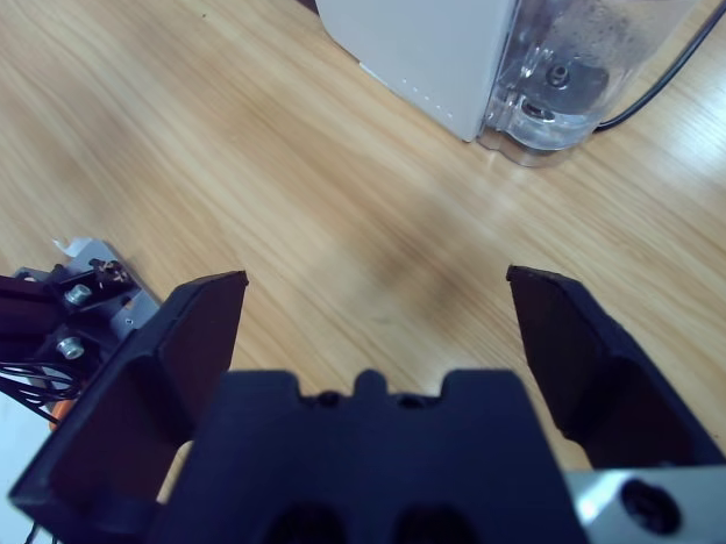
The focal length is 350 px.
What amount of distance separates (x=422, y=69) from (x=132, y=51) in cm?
30.4

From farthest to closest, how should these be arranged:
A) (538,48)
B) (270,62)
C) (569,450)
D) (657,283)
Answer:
(270,62) > (657,283) > (569,450) > (538,48)

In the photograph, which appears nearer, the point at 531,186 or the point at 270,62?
the point at 531,186

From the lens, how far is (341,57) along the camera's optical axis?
1.043ft

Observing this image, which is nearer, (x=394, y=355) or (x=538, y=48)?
(x=538, y=48)

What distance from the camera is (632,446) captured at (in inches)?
2.68

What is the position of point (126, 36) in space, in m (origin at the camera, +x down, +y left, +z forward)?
(-0.241, 0.242, 0.362)

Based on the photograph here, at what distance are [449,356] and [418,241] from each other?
9.1cm

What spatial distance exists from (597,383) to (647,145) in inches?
10.87

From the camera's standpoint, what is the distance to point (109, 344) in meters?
0.272

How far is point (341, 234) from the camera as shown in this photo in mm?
281

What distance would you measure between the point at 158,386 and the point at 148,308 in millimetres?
245

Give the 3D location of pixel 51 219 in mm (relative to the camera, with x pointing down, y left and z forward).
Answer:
(-49, 290, 325)

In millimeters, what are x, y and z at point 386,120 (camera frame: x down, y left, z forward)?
(-128, -20, 297)

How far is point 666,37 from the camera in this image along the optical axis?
16.0 centimetres

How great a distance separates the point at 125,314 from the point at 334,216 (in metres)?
0.189

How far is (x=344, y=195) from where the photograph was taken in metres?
0.288

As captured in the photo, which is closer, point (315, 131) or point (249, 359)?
point (249, 359)

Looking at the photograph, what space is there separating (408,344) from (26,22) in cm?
56.7

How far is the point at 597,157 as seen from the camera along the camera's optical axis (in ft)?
0.868

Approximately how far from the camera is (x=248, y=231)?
0.293m

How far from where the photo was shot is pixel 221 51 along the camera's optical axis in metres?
0.338

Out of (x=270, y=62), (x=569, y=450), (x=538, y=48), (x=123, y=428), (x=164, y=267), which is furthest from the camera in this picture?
(x=270, y=62)
